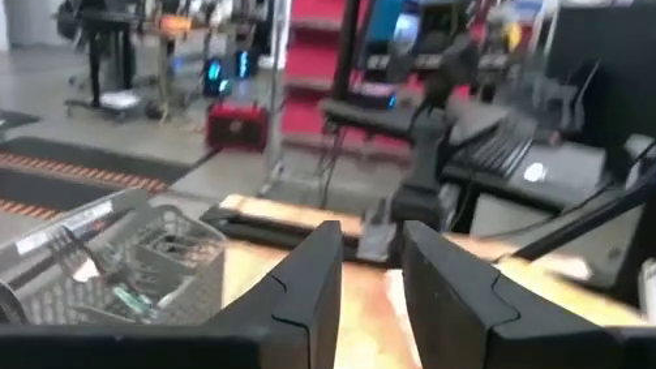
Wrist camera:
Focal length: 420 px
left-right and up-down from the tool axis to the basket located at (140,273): 23 cm left and 21 cm down
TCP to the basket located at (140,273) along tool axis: 30 cm
